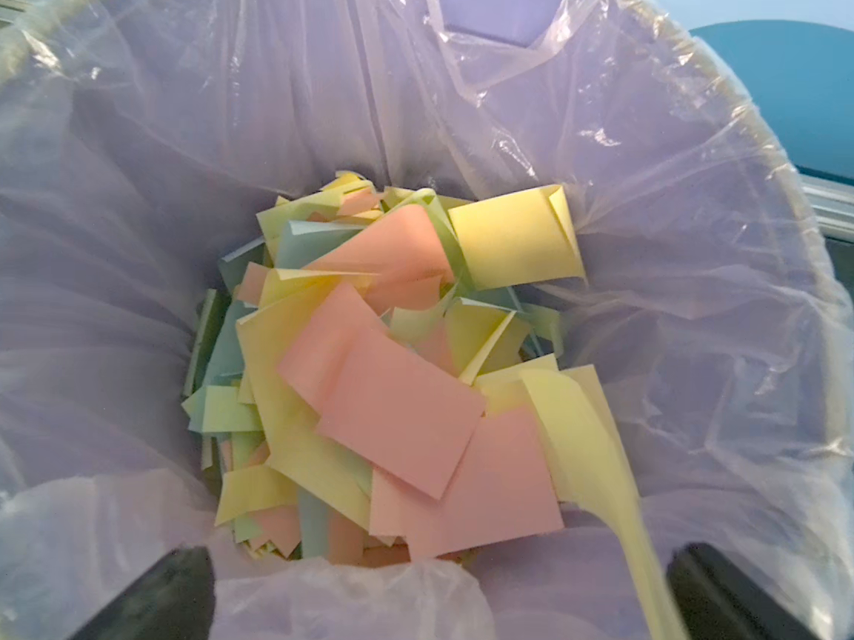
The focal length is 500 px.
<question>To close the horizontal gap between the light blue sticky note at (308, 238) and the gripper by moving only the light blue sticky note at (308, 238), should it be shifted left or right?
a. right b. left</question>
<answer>a. right</answer>
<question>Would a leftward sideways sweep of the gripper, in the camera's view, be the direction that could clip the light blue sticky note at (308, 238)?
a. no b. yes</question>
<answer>b. yes</answer>
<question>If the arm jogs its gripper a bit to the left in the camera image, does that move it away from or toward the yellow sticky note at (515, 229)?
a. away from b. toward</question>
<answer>a. away from</answer>
